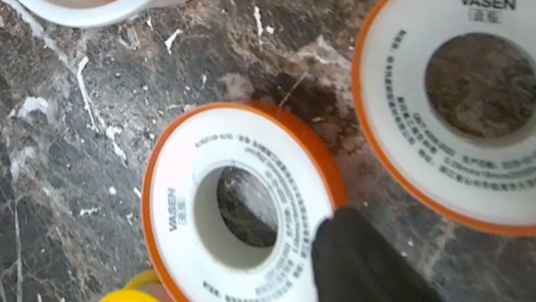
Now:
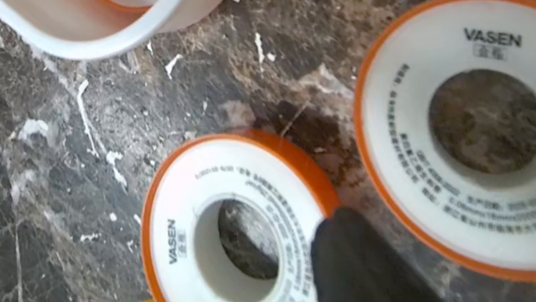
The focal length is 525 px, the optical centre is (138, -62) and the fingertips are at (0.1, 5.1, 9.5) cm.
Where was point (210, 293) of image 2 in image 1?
[209, 258]
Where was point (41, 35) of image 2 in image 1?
[41, 3]
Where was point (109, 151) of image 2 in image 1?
[109, 126]
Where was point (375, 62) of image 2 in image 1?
[373, 29]
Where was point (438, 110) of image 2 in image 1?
[434, 77]
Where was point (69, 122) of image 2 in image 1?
[69, 98]
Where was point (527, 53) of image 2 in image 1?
[521, 16]
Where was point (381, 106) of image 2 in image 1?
[378, 71]
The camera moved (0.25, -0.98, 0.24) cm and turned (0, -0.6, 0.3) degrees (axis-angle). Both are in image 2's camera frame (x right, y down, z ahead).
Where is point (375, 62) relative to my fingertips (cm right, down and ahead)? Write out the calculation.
Match in image 1: (373, 29)
Lens distortion: small
Without the rotation = (373, 29) rotated by (0, 0.6, -0.3) degrees = (380, 28)
Disparity in y = 28 - 62 = -34 px
Pixels from centre = 28 - (-62) = 90 px
Depth = (focal length * move down - pixels from centre * move ahead) / disparity = (525 * (-0.98) - 90 * 0.24) / (-34) = (-514.5 - 21.6) / (-34) = -536.1 / (-34) = 15.8 cm
Right of the camera ~ 7.2 cm
Down from the camera ~ 3.5 cm
From the fingertips = (right, down, depth) - fingertips = (7.2, 3.5, 15.8) - (0.1, 5.1, 9.5) = (7.1, -1.6, 6.3) cm
Is that point where the fingertips would close? no
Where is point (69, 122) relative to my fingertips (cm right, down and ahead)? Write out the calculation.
Match in image 1: (69, 98)
Lens distortion: small, but non-square pixels can throw off triangulation
Estimated depth ~ 25.0 cm
Right of the camera ~ -3.3 cm
Down from the camera ~ 8.1 cm
From the fingertips = (right, down, depth) - fingertips = (-3.3, 8.1, 25.0) - (0.1, 5.1, 9.5) = (-3.4, 3.0, 15.5) cm
Is that point where the fingertips would close? no
